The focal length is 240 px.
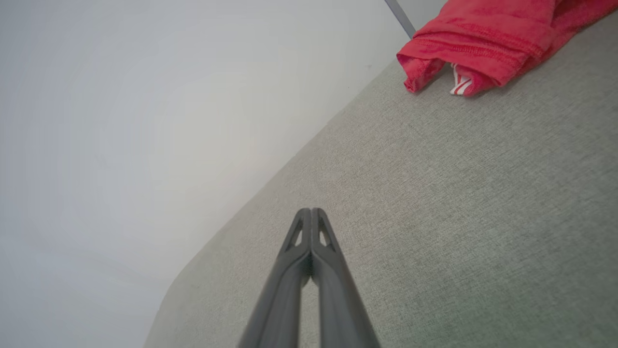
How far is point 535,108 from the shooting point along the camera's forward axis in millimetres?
161

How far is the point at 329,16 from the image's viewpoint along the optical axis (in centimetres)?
51.9

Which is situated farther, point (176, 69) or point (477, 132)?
point (176, 69)

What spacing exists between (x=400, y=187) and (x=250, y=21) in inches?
19.48

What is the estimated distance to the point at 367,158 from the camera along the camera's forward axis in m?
0.262

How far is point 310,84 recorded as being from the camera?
59.2 centimetres

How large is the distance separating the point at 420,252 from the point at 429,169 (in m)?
0.069

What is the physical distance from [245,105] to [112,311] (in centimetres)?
100.4

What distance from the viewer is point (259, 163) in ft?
2.266

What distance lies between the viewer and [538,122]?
6.07 inches

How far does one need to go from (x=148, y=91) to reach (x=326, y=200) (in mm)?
527

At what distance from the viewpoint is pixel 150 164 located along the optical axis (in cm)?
64.7

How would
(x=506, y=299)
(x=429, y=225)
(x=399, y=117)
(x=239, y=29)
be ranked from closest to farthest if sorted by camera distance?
(x=506, y=299), (x=429, y=225), (x=399, y=117), (x=239, y=29)

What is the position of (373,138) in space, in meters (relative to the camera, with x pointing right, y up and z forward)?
(0.074, 0.038, 0.274)

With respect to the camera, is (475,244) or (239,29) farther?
(239,29)

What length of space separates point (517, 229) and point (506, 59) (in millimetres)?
129

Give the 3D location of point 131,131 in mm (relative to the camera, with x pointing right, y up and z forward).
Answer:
(-446, 102, 593)

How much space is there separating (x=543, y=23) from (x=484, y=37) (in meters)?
0.036

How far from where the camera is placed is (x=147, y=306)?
3.194 feet

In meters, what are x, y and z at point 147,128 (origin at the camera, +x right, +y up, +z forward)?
(-0.408, 0.111, 0.598)

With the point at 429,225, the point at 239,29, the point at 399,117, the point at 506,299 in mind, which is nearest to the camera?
the point at 506,299

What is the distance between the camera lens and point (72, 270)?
0.819 meters

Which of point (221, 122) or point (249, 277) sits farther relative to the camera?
point (221, 122)
